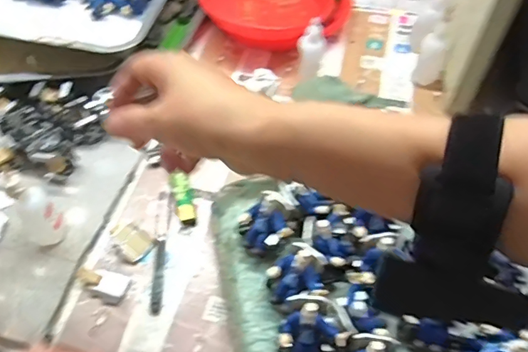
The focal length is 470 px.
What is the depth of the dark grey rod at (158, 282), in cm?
47.1
